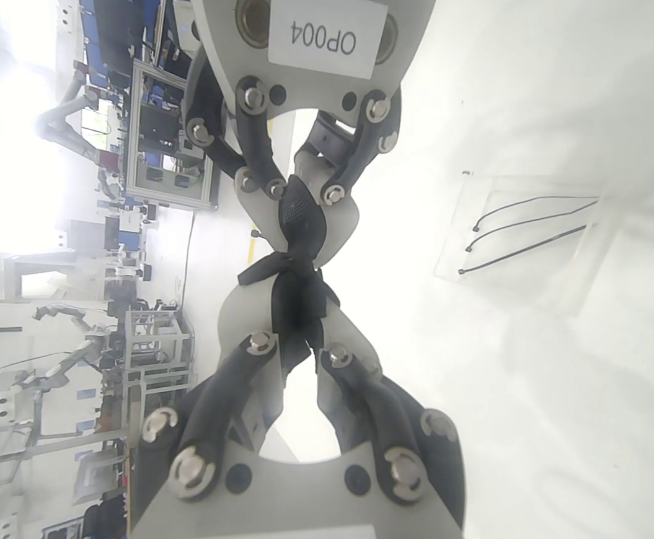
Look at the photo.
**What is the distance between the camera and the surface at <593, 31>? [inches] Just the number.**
9.5

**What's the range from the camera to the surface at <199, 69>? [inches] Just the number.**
3.6

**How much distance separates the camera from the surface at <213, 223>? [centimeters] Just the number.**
324.1

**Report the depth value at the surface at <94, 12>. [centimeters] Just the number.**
218.9

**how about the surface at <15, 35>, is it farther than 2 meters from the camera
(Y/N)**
Y

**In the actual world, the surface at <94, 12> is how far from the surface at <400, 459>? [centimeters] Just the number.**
357.7

